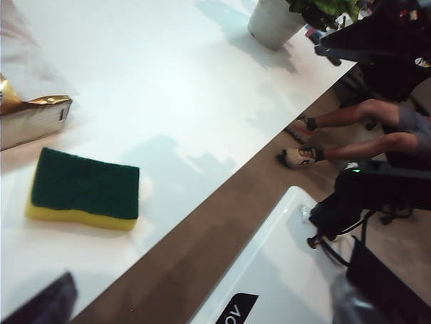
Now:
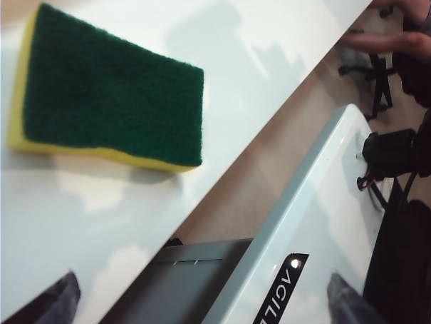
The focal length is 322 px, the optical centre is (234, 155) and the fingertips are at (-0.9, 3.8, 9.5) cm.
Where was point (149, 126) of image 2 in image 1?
[102, 198]
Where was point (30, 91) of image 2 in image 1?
[36, 184]
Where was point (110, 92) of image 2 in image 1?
[79, 183]
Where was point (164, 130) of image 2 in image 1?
[113, 201]
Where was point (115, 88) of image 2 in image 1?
[82, 181]
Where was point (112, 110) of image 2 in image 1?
[80, 192]
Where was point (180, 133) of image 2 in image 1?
[123, 201]
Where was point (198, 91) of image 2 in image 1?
[135, 179]
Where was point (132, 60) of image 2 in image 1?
[92, 167]
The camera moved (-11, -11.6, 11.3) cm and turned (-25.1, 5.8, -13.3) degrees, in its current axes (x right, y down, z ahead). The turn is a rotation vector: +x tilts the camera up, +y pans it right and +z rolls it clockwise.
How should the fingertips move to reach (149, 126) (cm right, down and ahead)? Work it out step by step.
In image 1: (102, 198)
Lens distortion: small
Corrected for the turn = (102, 198) rotated by (25.1, -5.8, 13.3) degrees = (63, 13)
Shift in y = 13 - 126 = -113 px
Pixels from centre = 13 - 155 = -142 px
Depth = (focal length * move down - pixels from centre * move ahead) / shift = (322 * (-11.6) - (-142) * 11.3) / (-113) = (-3735.2 - (-1604.6)) / (-113) = -2130.6 / (-113) = 18.9 cm
Right of the camera = (x - centre x) * depth / focal length = (149 - 234) * 18.9 / 322 = -5.0 cm
Down from the camera = (y - centre y) * depth / focal length = (126 - 155) * 18.9 / 322 = -1.7 cm
Offset = (right, down, depth) - fingertips = (-5.0, -1.7, 18.9) - (-0.9, 3.8, 9.5) = (-4.1, -5.5, 9.4) cm
If I closed now, would that point be between the fingertips? no
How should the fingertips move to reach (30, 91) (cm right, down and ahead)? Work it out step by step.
In image 1: (36, 184)
Lens distortion: small
Corrected for the turn = (36, 184) rotated by (25.1, -5.8, 13.3) degrees = (-19, -26)
Shift in y = -26 - 91 = -117 px
Pixels from centre = -26 - 155 = -181 px
Depth = (focal length * move down - pixels from centre * move ahead) / shift = (322 * (-11.6) - (-181) * 11.3) / (-117) = (-3735.2 - (-2045.3)) / (-117) = -1689.9 / (-117) = 14.4 cm
Right of the camera = (x - centre x) * depth / focal length = (30 - 234) * 14.4 / 322 = -9.1 cm
Down from the camera = (y - centre y) * depth / focal length = (91 - 155) * 14.4 / 322 = -2.9 cm
Offset = (right, down, depth) - fingertips = (-9.1, -2.9, 14.4) - (-0.9, 3.8, 9.5) = (-8.2, -6.7, 4.9) cm
If I closed now, would that point be between the fingertips? no
